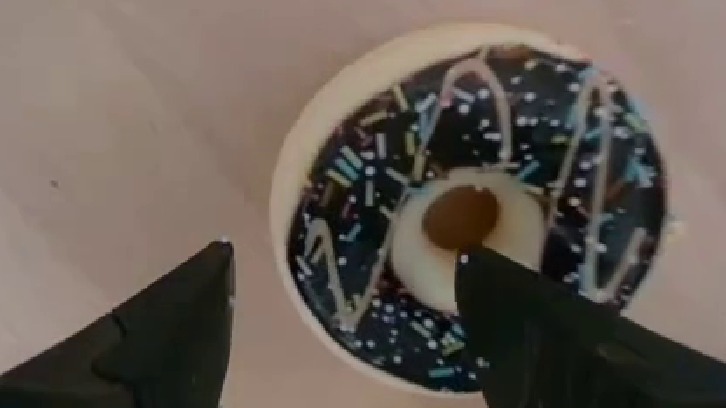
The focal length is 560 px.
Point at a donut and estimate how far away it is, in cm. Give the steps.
Pixel: (468, 142)
Edge pixels: (292, 295), (634, 102)
Size in the image = sqrt((634 - 292)^2 + (295 - 102)^2) = 393 px
Physical size: about 7.7 cm
Depth = focal length * physical size / size in the image = 560 * 7.7 / 393 = 11.0 cm
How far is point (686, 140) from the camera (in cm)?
13.4
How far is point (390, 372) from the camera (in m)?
0.120
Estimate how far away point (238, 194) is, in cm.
14.0
